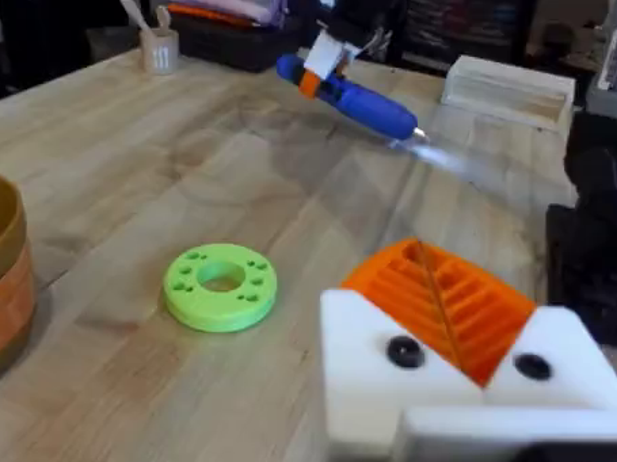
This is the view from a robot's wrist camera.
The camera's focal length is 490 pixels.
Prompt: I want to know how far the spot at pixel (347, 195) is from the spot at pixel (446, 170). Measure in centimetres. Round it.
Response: I'd say 15 centimetres.

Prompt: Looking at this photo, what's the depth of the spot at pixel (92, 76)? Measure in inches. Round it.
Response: 30 inches, roughly.

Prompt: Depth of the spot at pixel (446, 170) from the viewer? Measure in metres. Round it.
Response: That's 0.61 metres.

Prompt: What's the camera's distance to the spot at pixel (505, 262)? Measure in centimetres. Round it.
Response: The depth is 47 centimetres.

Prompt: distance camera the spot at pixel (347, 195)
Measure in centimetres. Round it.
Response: 54 centimetres.

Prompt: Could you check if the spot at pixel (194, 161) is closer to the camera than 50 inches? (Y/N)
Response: Y

